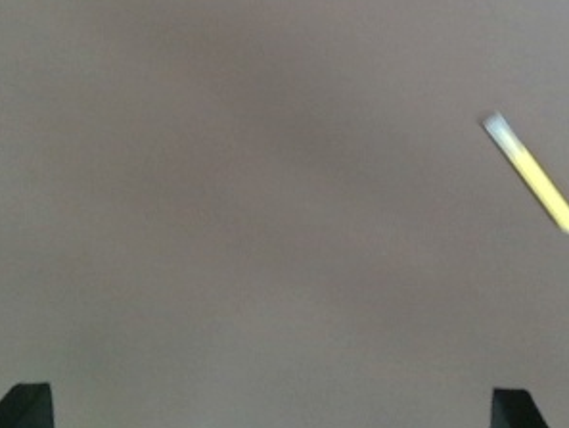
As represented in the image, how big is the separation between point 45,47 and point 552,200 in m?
0.41

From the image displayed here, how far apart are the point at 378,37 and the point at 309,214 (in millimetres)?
153

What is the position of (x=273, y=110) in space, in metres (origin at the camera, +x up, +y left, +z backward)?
(0.077, 0.008, -0.548)

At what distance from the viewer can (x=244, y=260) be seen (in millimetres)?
612

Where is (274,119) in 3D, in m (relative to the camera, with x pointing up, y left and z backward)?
(0.071, 0.006, -0.553)

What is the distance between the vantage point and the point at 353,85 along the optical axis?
545 mm

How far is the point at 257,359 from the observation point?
2.186ft

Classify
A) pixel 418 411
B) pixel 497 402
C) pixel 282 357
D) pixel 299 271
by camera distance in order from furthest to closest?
pixel 418 411
pixel 282 357
pixel 299 271
pixel 497 402

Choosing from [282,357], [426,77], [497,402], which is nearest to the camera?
[497,402]

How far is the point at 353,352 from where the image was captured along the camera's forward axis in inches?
26.54

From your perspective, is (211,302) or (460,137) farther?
(211,302)

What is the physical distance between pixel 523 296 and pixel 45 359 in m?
0.42

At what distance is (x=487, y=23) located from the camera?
0.53 metres

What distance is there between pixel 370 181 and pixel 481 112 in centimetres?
10.3

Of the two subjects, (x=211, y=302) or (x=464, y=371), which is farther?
(x=464, y=371)

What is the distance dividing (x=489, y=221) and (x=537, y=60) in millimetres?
143

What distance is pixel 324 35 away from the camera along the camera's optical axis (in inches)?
20.60

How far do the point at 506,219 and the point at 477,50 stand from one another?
155 millimetres

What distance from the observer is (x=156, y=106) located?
539 millimetres

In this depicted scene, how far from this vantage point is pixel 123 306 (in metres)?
0.62

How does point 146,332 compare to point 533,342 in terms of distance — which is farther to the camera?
point 533,342

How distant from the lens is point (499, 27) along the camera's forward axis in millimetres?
533

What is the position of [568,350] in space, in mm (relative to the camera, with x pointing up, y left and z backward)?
(-128, -269, -702)
